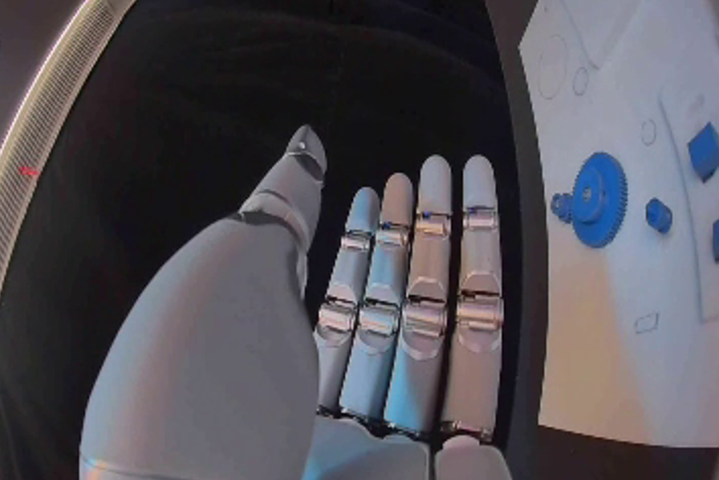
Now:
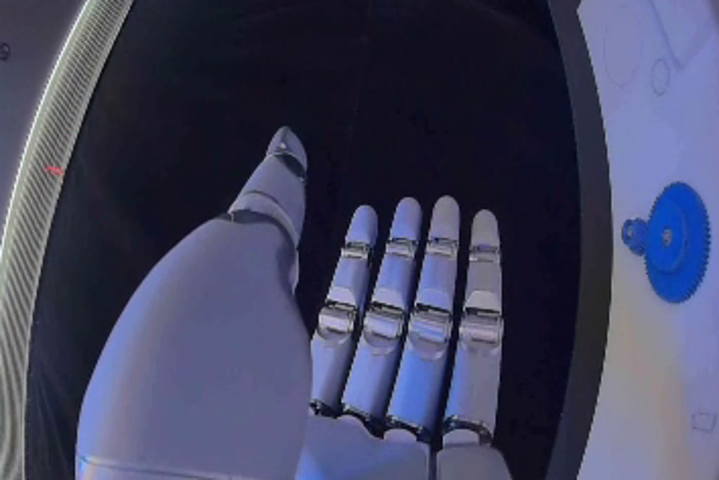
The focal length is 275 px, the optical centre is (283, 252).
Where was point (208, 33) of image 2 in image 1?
[193, 59]
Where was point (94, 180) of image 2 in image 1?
[69, 187]
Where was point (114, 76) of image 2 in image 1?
[97, 89]
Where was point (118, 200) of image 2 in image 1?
[93, 208]
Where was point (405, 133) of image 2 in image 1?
[371, 159]
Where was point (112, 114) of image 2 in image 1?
[92, 125]
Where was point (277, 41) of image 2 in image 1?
[258, 72]
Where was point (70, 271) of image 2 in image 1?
[37, 276]
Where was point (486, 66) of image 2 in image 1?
[446, 104]
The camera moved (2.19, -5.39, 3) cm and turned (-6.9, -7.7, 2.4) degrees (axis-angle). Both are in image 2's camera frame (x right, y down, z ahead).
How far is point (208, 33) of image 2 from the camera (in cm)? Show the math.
Match in image 1: (193, 59)
Lens distortion: too large to triangulate
Estimated depth ~ 82.8 cm
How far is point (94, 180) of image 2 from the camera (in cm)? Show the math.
Match in image 1: (69, 187)
Lens distortion: too large to triangulate
Estimated depth ~ 94.0 cm
